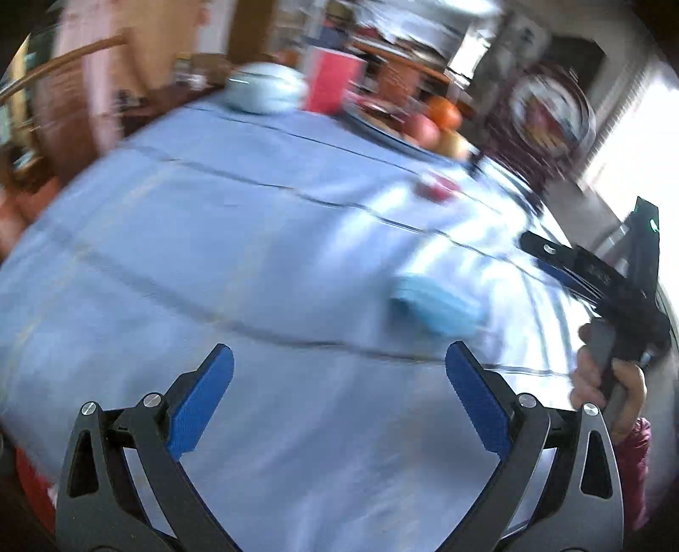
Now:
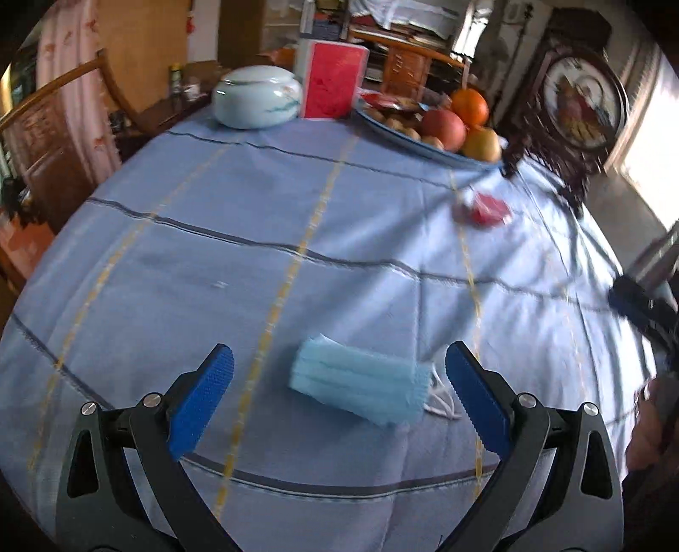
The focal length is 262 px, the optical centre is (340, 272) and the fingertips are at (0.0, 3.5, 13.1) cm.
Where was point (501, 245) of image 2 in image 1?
[452, 214]
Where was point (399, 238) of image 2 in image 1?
[370, 196]
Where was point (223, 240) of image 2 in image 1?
[236, 180]
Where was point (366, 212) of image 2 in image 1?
[346, 178]
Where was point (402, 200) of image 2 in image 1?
[376, 175]
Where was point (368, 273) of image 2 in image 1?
[345, 210]
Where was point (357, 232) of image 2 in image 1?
[338, 187]
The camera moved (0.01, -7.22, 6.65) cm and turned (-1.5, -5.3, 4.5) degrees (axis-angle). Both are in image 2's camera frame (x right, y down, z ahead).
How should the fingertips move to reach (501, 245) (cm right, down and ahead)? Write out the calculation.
In image 1: (452, 214)
Lens distortion: too large to triangulate
Depth ≈ 26.0 cm
Right of the camera ≈ 18.7 cm
Down from the camera ≈ -3.1 cm
Offset = (right, down, depth) − fingertips = (18.7, -3.1, 26.0) − (0.0, 3.5, 13.1) = (18.7, -6.6, 12.9) cm
Would the fingertips close on that exact spot? no
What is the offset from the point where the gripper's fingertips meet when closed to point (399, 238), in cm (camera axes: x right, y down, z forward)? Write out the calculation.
In image 1: (370, 196)
Lens distortion: small
Corrected for the turn = (370, 196) rotated by (1.5, 5.3, -4.5) degrees = (389, 184)
Disparity in y = 184 − 238 = -54 px
Pixels from centre = 184 − 272 = -88 px
Depth = (focal length × move down − pixels from centre × move ahead) / disparity = (262 × (-7.22) − (-88) × 6.65) / (-54) = (-1891.64 − (-585.2)) / (-54) = -1306.44 / (-54) = 24.2 cm
Right of the camera ≈ 5.7 cm
Down from the camera ≈ -3.2 cm
Offset = (right, down, depth) − fingertips = (5.7, -3.2, 24.2) − (0.0, 3.5, 13.1) = (5.7, -6.7, 11.1) cm
Would the fingertips close on that exact spot? no
